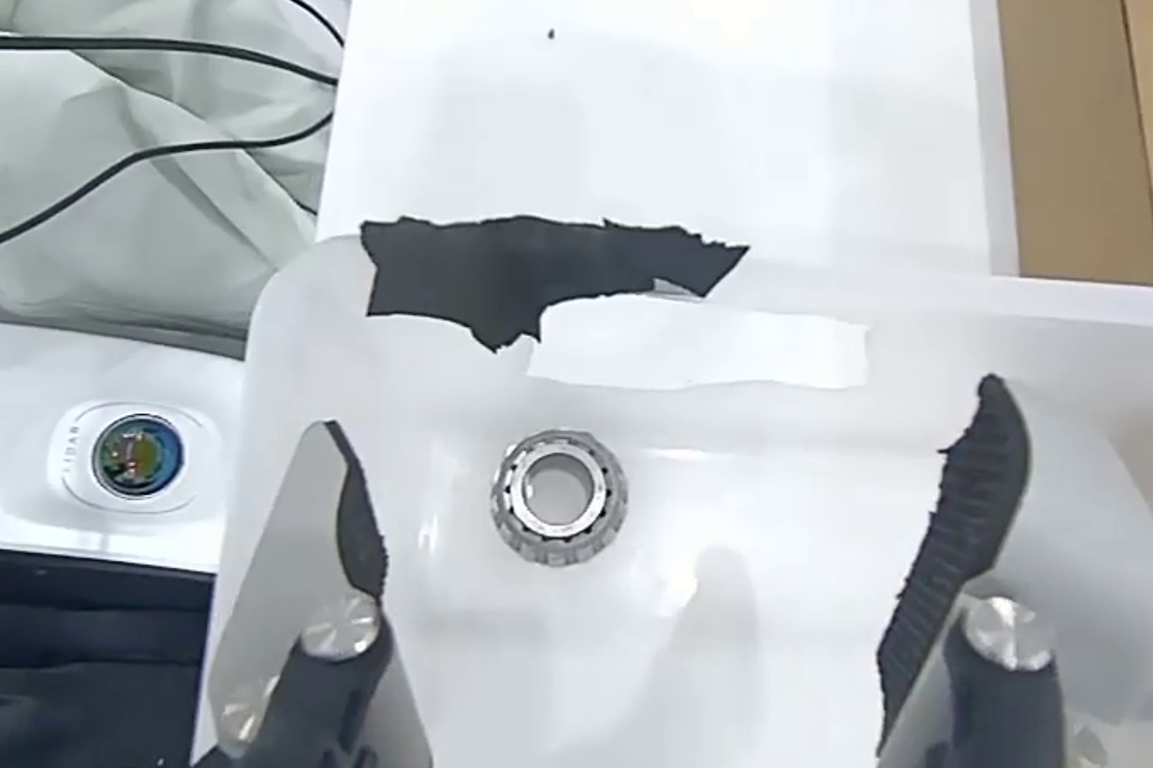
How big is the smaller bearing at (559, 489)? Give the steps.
Actual span ~ 3.6 cm
Endpoints: (559, 431), (559, 565)
Span in the image = 565 - 431 = 134 px
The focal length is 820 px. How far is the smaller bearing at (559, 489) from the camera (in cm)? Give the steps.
Distance = focal length * actual span / span in the image = 820 * 3.6 / 134 = 22.0 cm
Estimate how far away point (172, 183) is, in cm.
47.4
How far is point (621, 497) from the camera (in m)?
0.22
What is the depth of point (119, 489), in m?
0.45
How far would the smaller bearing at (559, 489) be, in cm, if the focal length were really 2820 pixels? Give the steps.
Distance = focal length * actual span / span in the image = 2820 * 3.6 / 134 = 75.8 cm
